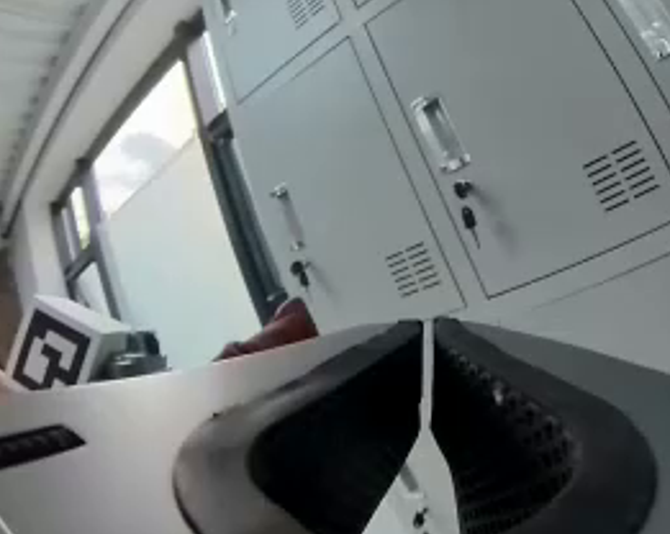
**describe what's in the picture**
A tilted view past black gripper jaws of grey metal cabinets with keys in their locks, a window on the left, and a white block with a black square marker.

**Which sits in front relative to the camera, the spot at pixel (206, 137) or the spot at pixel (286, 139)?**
spot at pixel (286, 139)

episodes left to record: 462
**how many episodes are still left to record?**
There are 462 episodes left to record.

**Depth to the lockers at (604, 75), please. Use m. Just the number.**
0.3

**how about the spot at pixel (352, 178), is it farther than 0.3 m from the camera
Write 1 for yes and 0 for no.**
1

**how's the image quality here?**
It's a bit soft and low-res, with bright daylight coming from the window.

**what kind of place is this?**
indoor room with metal cabinets and a window

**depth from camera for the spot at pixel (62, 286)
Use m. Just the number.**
4.5

